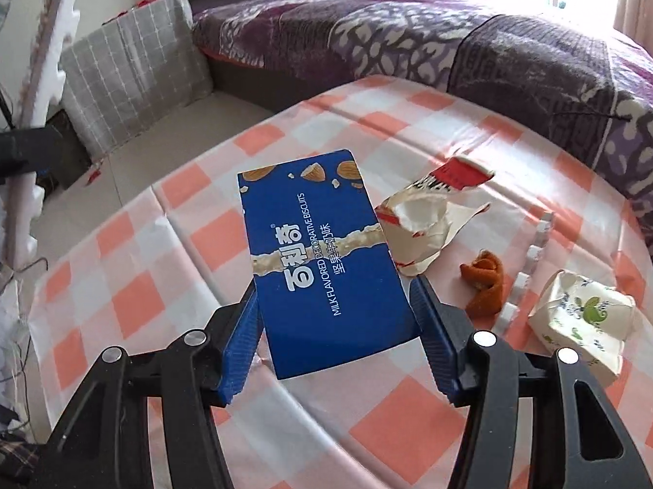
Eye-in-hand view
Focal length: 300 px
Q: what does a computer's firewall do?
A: blocks unwanted network traffic
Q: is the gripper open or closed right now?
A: open, around a box
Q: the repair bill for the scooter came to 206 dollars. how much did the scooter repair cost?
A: 206 dollars
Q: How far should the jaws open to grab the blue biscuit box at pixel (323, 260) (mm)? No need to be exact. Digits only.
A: 52
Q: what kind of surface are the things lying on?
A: a checked tablecloth
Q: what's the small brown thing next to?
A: the brown thing is next to a thin strip with light and grey segments.
